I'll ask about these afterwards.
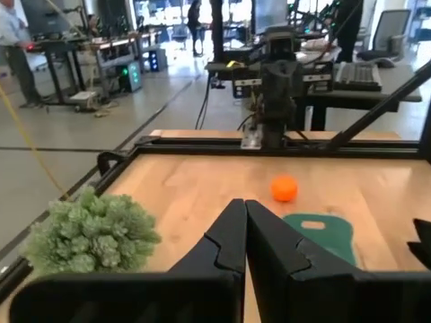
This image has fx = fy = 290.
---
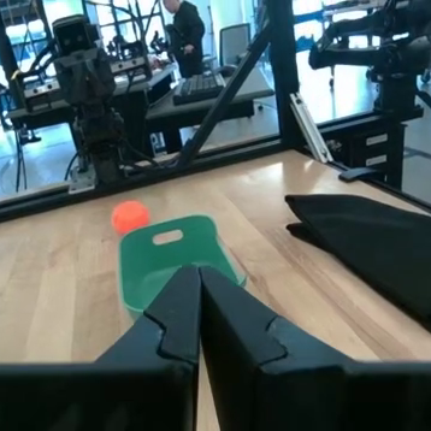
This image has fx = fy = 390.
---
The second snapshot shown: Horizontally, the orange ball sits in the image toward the left.
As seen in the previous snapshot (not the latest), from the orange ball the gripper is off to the left.
